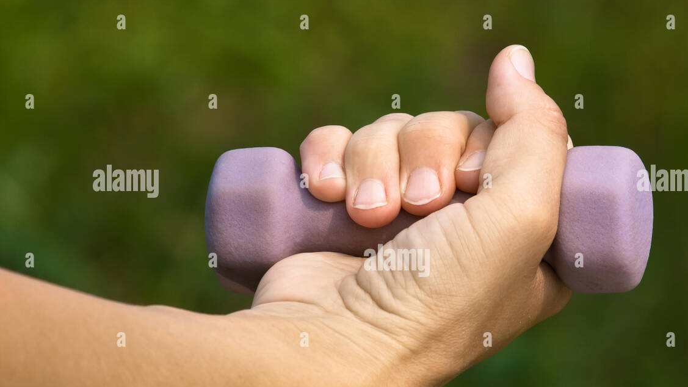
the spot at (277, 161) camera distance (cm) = 54.6
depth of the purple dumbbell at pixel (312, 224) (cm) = 54.3
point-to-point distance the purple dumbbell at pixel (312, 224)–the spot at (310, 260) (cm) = 1.6
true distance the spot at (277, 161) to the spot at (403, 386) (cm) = 11.2
